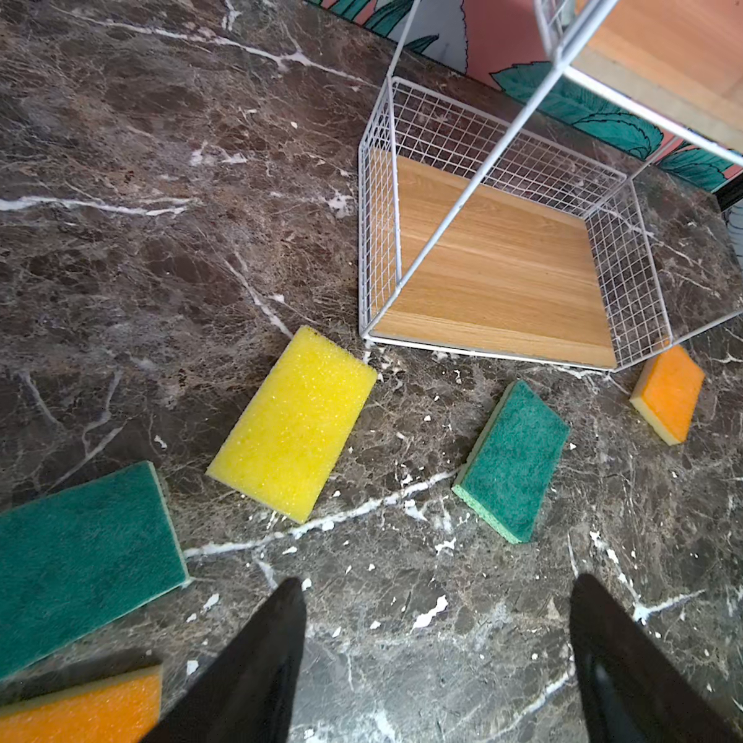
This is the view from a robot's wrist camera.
Is the loose green sponge at pixel (x=515, y=460) too far for the gripper's fingertips, given they can travel 15 cm at most?
Yes
Is the loose yellow sponge at pixel (x=295, y=421) located left or right of the gripper in the camera view?
Left
